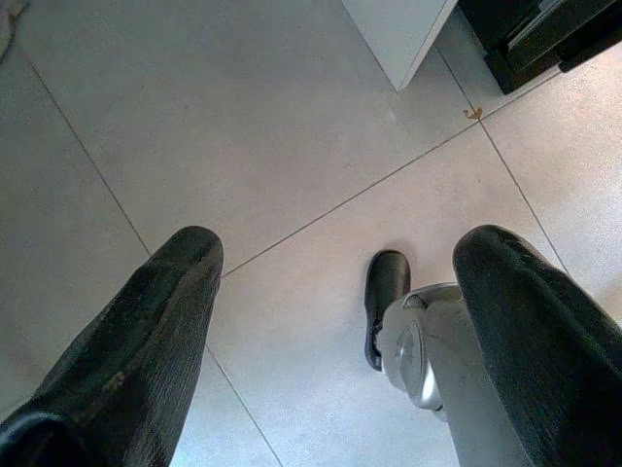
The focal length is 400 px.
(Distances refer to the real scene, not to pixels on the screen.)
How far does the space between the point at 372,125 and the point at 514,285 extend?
0.558 meters

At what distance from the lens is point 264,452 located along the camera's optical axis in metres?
0.645

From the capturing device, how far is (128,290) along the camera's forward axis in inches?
2.75

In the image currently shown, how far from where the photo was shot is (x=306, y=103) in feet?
1.999

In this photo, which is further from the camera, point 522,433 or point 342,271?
point 342,271

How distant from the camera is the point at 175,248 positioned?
0.285ft

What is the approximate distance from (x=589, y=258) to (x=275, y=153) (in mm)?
518

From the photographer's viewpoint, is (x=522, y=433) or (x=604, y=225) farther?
(x=604, y=225)

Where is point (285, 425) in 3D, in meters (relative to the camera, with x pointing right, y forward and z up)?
(-0.047, 0.639, -0.312)

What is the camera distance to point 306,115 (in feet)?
2.008

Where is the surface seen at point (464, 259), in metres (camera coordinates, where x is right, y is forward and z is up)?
(0.039, 0.102, -0.007)

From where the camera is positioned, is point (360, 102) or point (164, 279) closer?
point (164, 279)

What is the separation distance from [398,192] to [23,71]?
0.633 meters

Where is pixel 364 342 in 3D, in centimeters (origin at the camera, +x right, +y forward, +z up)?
(8.1, 63.1, -17.6)

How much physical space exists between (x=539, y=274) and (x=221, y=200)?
0.585 meters

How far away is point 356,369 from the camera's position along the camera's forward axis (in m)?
0.630

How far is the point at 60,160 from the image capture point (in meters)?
0.636

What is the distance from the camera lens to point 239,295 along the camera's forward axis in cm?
63.1

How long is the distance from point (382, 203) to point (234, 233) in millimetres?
237

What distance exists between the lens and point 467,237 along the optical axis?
0.102m

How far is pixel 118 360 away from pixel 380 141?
1.920ft
